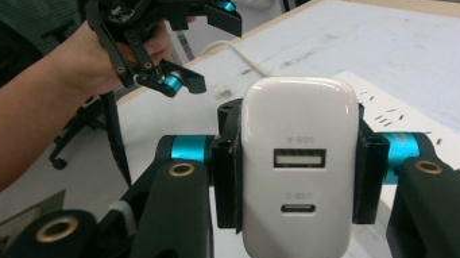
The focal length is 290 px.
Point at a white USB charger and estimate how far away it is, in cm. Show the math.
Pixel: (298, 166)
Edge pixels: (242, 170), (354, 170)
Size in pixels = 354 - 242 = 112 px
True size ≈ 3.5 cm
Distance from the camera = focal length * true size / size in pixels = 290 * 3.5 / 112 = 9.1 cm
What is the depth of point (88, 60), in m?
0.29
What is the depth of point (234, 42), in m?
0.62
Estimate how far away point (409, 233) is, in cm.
7.5
